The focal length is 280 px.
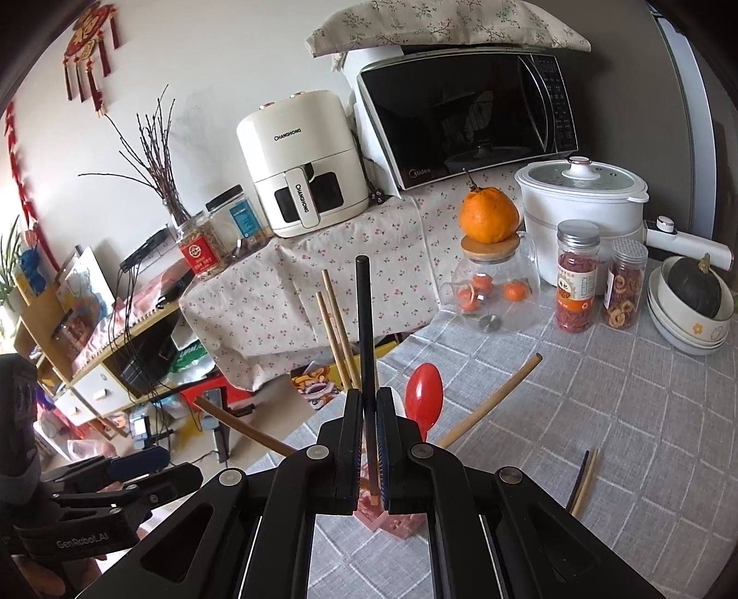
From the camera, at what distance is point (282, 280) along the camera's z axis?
1.900 feet

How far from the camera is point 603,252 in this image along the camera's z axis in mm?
280

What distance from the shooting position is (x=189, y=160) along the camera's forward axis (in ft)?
2.020

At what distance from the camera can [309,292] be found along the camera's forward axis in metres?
0.604

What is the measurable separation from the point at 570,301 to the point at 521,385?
12.8cm

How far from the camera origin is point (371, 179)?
0.556 metres

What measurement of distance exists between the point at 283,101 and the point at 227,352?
58.5 centimetres

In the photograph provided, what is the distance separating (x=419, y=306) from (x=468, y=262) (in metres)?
0.258

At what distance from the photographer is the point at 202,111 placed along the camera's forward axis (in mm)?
538

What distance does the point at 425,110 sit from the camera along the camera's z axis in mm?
387

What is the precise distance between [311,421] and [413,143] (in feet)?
1.590

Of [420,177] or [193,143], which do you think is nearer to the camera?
[420,177]

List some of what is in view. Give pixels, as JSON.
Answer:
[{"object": "black chopstick", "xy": [365, 323]}]

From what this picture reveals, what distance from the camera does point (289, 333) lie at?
637 mm

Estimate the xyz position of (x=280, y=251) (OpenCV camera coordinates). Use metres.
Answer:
(-0.187, -0.151, 0.555)

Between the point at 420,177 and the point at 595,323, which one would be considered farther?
the point at 420,177

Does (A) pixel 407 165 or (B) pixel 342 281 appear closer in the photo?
(A) pixel 407 165

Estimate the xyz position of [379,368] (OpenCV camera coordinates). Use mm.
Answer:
(13, 65, 416)
